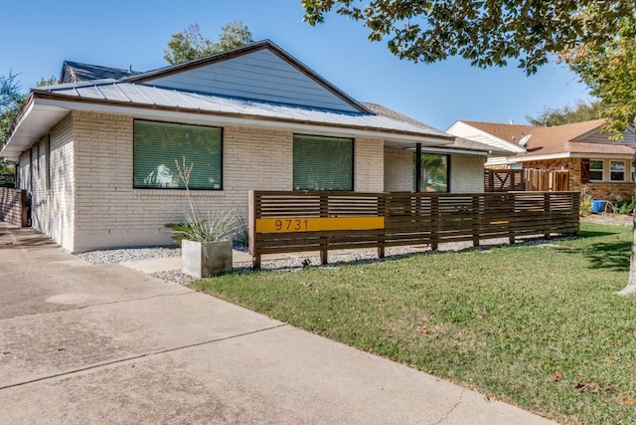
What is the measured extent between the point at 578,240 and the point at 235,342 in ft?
38.6

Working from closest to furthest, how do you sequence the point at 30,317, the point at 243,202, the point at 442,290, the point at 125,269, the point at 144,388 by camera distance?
the point at 144,388, the point at 30,317, the point at 442,290, the point at 125,269, the point at 243,202

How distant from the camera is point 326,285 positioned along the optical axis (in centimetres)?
665

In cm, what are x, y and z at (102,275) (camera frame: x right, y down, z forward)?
(-344, 100, 745)

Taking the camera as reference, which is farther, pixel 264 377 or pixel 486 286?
pixel 486 286

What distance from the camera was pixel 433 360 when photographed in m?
3.90

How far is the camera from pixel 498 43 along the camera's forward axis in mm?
8484

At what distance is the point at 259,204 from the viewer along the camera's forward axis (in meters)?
7.91

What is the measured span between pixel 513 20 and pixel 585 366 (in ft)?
20.8

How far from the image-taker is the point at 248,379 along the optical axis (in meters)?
3.48

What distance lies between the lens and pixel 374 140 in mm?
13820

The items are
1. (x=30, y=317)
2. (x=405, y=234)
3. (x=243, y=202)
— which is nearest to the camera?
(x=30, y=317)

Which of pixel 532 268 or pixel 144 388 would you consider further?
pixel 532 268

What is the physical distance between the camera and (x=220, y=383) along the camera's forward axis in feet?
11.2

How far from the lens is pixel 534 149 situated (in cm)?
2767

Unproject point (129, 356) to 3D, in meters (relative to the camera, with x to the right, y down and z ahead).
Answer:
(-1.58, 1.21, 3.90)

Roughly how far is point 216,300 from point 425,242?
581 cm

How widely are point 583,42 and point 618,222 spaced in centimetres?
1377

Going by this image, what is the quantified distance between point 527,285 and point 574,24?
4.61 meters

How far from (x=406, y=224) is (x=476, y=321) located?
17.2 ft

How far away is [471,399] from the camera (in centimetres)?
323

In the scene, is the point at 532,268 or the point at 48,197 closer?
the point at 532,268

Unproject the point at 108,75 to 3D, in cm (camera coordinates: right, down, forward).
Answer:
(-633, -415, 1408)
